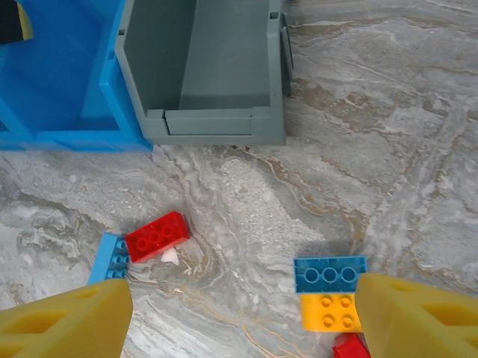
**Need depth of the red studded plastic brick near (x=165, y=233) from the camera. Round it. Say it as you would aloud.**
Thirty-one centimetres

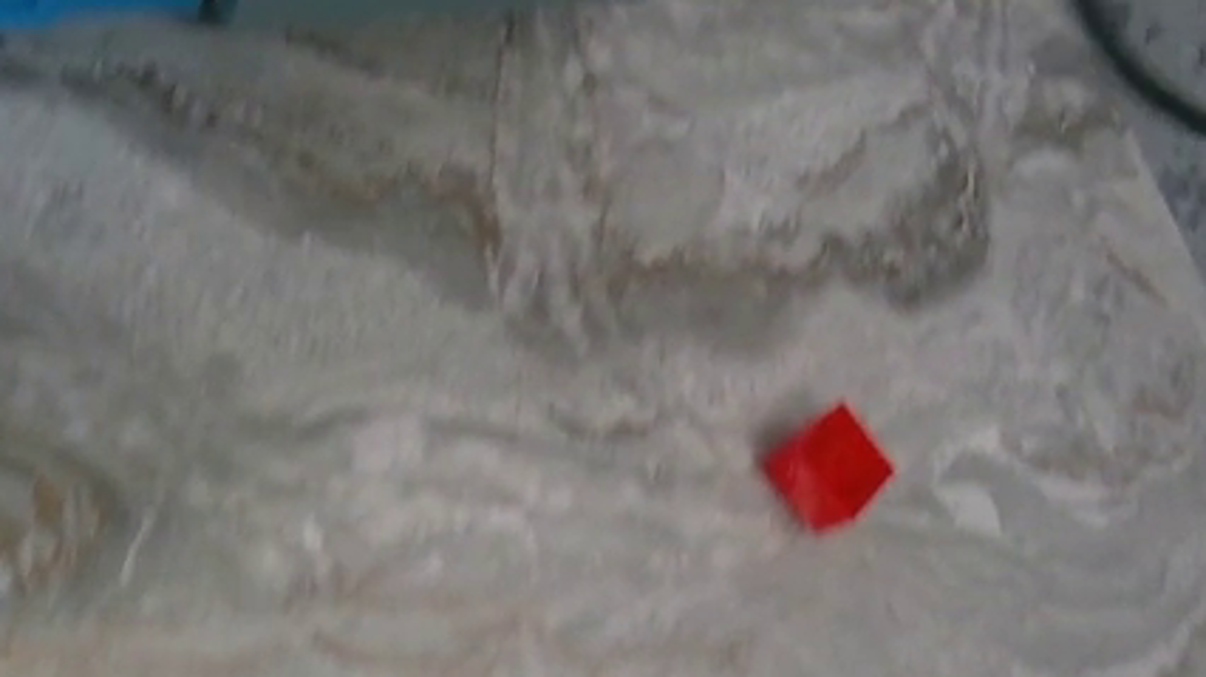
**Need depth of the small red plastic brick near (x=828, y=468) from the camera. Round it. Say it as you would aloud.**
Thirty-seven centimetres

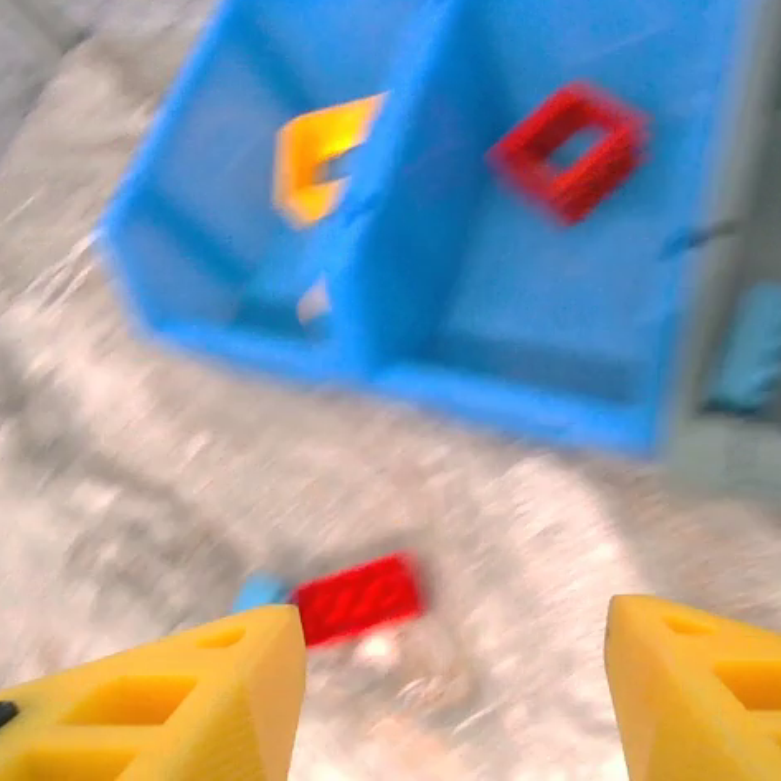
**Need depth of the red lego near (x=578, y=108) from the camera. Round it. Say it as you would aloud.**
Thirty-eight centimetres

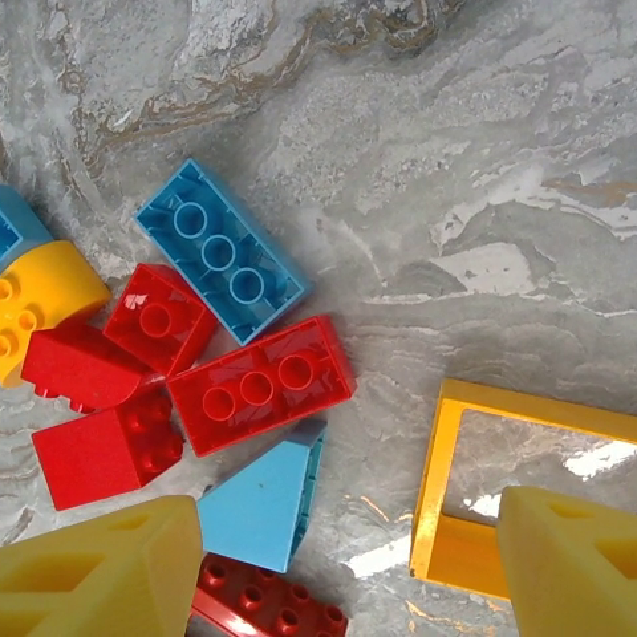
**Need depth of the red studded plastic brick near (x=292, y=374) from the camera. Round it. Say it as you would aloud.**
Nineteen centimetres

